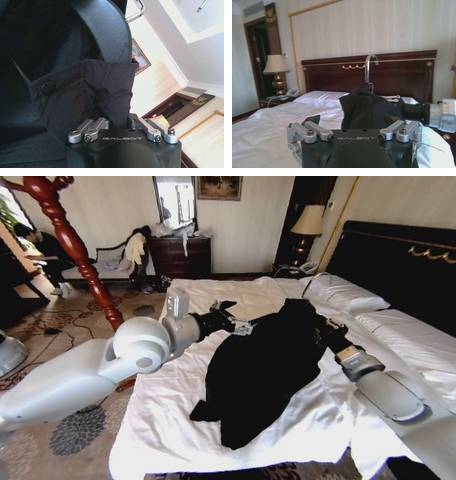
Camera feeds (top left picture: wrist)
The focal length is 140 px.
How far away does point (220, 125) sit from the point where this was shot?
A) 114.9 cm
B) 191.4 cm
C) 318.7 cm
B)
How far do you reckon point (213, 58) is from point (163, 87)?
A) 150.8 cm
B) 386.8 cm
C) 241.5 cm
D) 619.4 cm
A)
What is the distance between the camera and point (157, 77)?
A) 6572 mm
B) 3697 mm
B)
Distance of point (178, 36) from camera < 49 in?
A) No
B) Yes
A)
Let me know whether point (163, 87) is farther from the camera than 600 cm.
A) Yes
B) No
B)
